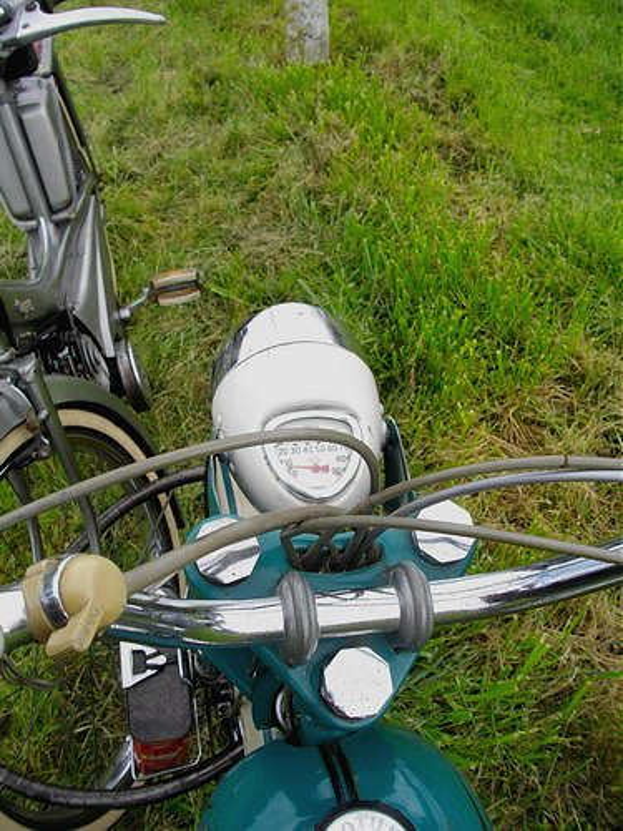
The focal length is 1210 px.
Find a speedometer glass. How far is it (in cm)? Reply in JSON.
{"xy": [314, 456], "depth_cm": 104.5}
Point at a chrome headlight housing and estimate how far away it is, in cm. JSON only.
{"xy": [291, 396], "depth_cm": 109.0}
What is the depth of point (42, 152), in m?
1.518
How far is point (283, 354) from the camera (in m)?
1.133
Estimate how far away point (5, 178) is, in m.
1.525
